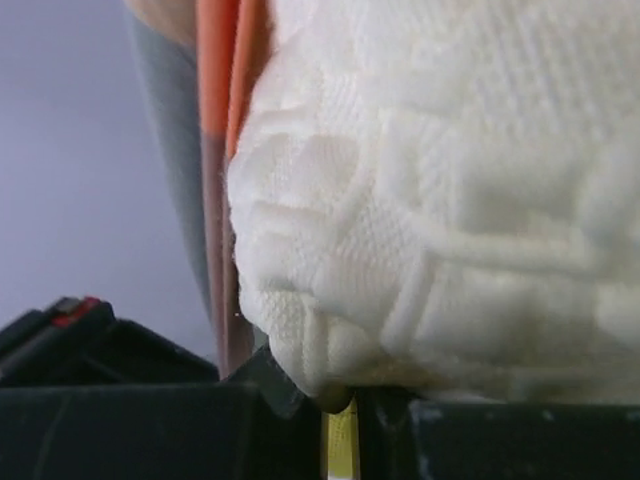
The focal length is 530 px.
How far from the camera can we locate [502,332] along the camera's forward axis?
0.236ft

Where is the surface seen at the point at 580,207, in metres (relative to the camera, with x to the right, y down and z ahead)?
(0.033, -0.004, 0.064)

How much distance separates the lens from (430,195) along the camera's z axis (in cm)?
7.1

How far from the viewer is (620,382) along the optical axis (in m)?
0.072

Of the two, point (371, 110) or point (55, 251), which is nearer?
point (371, 110)

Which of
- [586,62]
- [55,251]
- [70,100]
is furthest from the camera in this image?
[55,251]

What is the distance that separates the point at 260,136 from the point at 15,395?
66 mm

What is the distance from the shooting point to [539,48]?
63mm

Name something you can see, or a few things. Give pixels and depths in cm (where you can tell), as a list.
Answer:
- pillow (508, 148): 6.5 cm
- pillowcase (223, 55)

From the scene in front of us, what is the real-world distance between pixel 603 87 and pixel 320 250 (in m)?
0.043

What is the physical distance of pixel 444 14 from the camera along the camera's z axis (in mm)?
68

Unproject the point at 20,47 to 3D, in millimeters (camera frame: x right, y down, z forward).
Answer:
(-303, -195, 539)

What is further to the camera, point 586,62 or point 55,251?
point 55,251

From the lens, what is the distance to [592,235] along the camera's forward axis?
0.065m

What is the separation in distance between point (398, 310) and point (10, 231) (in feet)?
2.299

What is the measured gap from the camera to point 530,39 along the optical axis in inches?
2.51

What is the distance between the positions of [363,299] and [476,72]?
35 mm

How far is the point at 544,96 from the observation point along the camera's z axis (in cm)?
6.3
